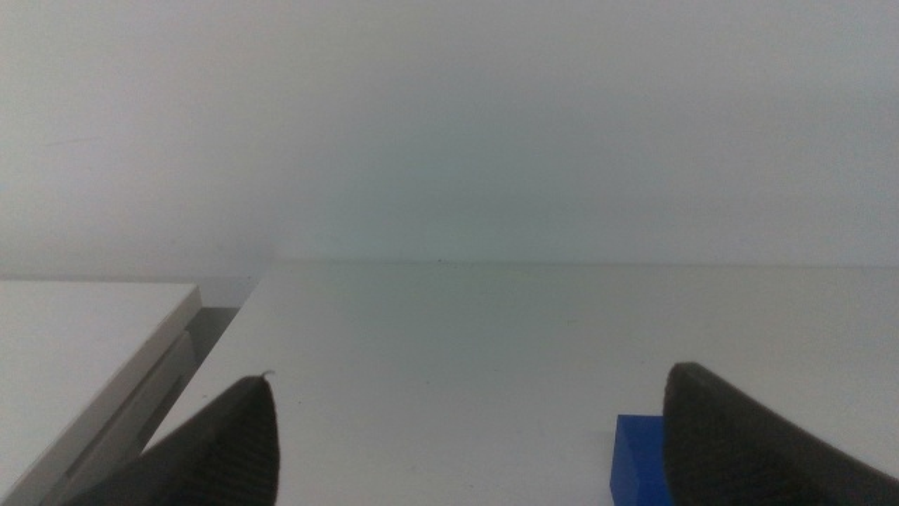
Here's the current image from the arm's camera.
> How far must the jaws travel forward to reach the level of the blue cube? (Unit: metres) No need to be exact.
0.15
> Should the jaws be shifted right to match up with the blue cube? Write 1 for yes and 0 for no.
1
